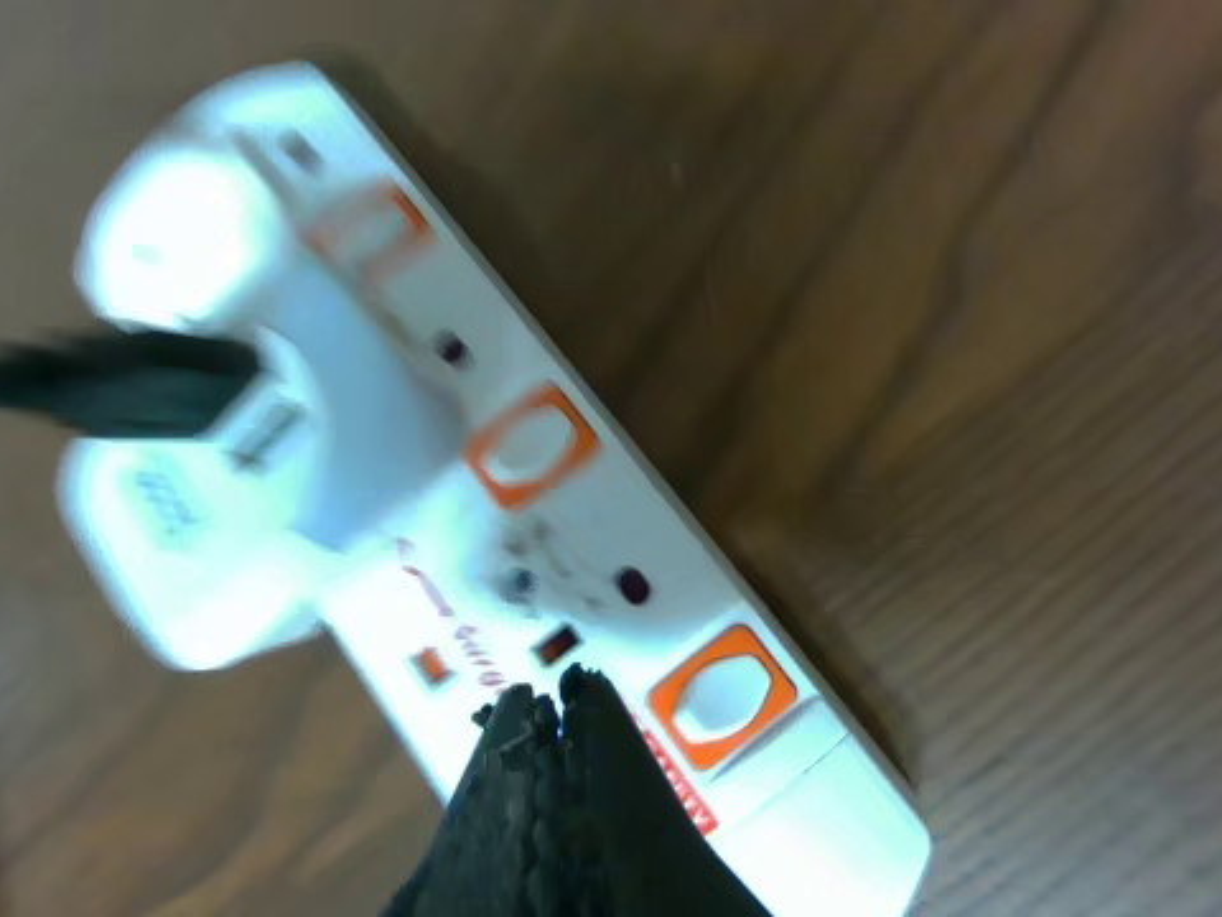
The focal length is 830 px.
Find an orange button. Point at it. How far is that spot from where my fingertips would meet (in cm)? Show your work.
Where the fingertips would meet: at (530, 758), depth ≈ 9.5 cm
Orange button: at (729, 691), depth ≈ 13.4 cm
Ahead = object depth − fingertip depth = 13.4 − 9.5 = 3.9 cm
Right of the fingertips ≈ 3.2 cm
Down from the fingertips ≈ 0.4 cm
Total distance = √(ahead² + right² + down²) = √(3.9² + 3.2² + 0.4²) = 5.1 cm
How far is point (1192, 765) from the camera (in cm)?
13.1
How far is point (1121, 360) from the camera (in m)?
0.14
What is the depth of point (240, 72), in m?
0.20
